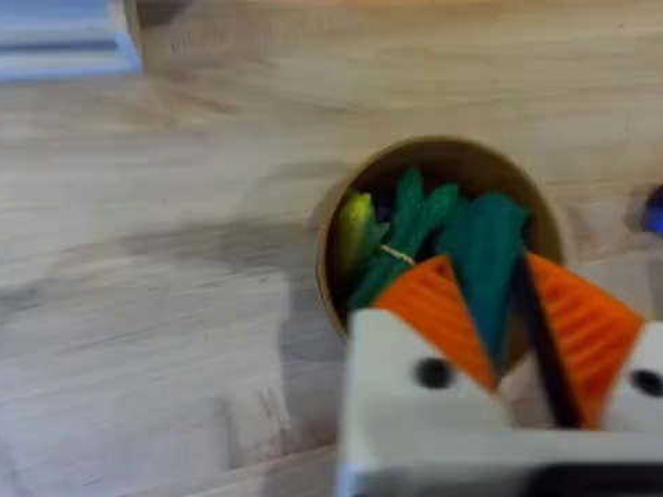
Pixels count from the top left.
Question: Work out how far the vegetable seen at x=488, y=262 is from the camera's viewpoint.
A: 51 cm
B: 28 cm
Answer: B

Question: please estimate depth for the point at x=10, y=174
A: 58 cm
B: 33 cm
Answer: B

Question: Okay, how far behind the point at x=334, y=209 does the point at x=649, y=22 sit?
A: 51 cm
B: 29 cm
C: 89 cm
D: 16 cm
Answer: D

Question: Estimate the real-world distance between the vegetable seen at x=488, y=262 and the bucket seen at x=441, y=227.
A: 2 cm
B: 10 cm
C: 3 cm
D: 6 cm
Answer: C

Question: What's the distance from my viewpoint to the bucket seen at x=441, y=227?
A: 29 cm
B: 46 cm
C: 18 cm
D: 73 cm
Answer: A

Question: Depth reading at the point at x=111, y=199?
A: 10 cm
B: 34 cm
C: 22 cm
D: 15 cm
Answer: B

Question: Could you estimate how far the point at x=71, y=203 is from the camera?
A: 52 cm
B: 33 cm
C: 81 cm
Answer: B

Question: How far off is the point at x=235, y=94 from whoever took this picture?
A: 18 cm
B: 36 cm
Answer: B

